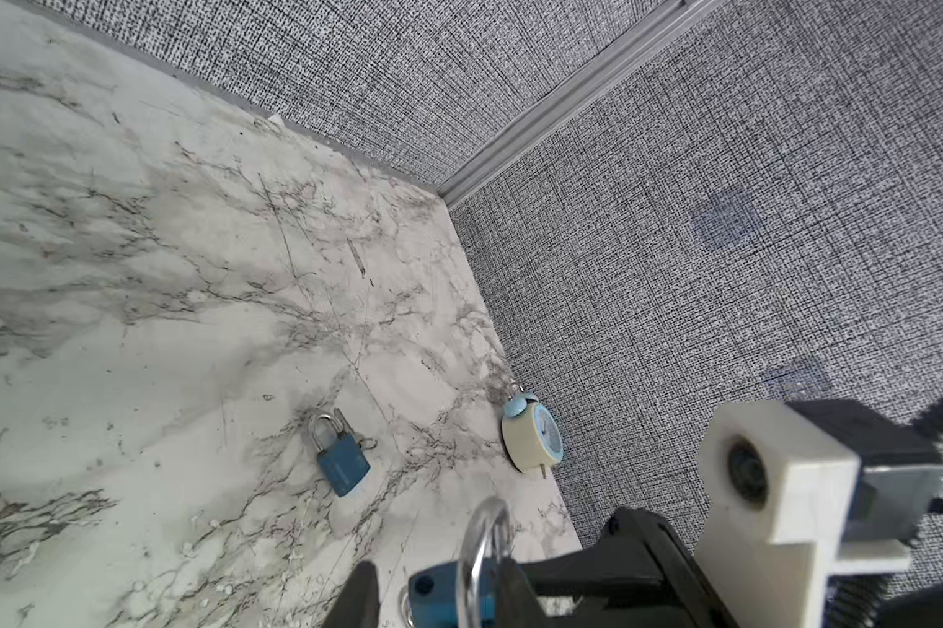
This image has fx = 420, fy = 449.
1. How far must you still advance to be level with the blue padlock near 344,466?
7.6 inches
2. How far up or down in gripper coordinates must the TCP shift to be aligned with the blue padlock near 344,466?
Down: 5.5 inches
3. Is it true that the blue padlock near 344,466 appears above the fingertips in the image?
Yes
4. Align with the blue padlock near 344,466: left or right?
Left
